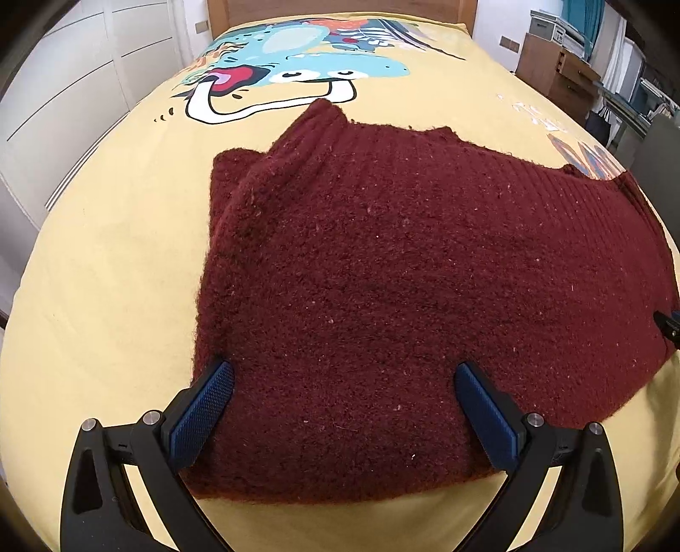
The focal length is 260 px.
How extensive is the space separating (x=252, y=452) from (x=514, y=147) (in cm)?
33.7

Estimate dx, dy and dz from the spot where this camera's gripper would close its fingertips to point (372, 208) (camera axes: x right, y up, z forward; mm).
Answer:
(16, 76, 3)

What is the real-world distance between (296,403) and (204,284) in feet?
0.228

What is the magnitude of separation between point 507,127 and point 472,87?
193 millimetres

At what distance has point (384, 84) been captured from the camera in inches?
11.28

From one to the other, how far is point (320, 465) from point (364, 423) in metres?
0.024

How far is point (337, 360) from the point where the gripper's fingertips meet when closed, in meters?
0.028

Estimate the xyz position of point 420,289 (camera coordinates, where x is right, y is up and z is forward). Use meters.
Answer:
(0.035, -0.002, 0.115)

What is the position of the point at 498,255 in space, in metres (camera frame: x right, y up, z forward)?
(0.084, 0.017, 0.124)

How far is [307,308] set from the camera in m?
0.111

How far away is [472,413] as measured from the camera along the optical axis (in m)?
0.084

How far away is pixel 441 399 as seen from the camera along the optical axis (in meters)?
0.096

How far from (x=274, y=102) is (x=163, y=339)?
0.281 m

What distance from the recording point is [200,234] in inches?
5.98

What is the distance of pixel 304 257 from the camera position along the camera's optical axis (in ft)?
0.395

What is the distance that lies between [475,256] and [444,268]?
0.071ft

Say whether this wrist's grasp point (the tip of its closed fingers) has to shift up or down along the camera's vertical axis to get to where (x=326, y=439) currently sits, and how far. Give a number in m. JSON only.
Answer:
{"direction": "down", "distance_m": 0.023}

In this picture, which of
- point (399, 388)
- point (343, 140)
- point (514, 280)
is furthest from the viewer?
point (343, 140)

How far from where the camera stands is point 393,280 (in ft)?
0.380

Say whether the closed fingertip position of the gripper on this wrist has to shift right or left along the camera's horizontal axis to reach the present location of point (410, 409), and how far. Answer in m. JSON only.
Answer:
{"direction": "right", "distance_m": 0.027}

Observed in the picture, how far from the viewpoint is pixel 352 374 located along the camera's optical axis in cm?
10.1

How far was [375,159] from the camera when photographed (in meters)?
0.155

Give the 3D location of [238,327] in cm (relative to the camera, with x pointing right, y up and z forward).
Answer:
(-4.6, -1.8, 10.8)

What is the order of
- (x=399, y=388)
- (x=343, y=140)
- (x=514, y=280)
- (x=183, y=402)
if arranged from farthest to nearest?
(x=343, y=140), (x=514, y=280), (x=399, y=388), (x=183, y=402)

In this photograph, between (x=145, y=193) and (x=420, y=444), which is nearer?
(x=420, y=444)

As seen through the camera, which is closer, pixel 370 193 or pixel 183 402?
pixel 183 402
